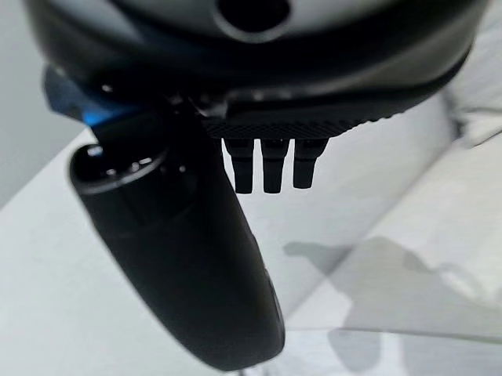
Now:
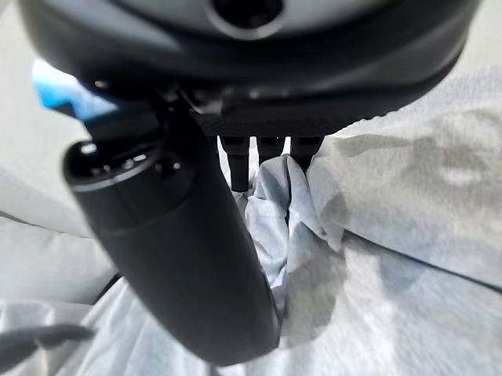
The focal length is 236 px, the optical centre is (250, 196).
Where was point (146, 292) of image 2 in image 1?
on the gripper
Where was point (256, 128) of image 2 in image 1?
on the gripper
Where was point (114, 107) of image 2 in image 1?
moved
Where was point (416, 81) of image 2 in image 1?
on the gripper
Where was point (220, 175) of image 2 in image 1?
on the gripper
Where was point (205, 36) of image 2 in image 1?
on the gripper
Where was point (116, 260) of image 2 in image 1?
on the gripper
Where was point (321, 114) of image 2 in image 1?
on the gripper
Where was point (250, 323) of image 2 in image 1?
on the gripper
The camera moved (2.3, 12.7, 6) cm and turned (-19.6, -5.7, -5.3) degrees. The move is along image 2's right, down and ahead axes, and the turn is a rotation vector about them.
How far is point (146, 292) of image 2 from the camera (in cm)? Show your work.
Match in image 1: it moves with the camera, so can't triangulate
Estimated depth ~ 7.9 cm
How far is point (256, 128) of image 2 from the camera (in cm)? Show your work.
Match in image 1: it moves with the camera, so can't triangulate
Estimated depth ~ 7.5 cm
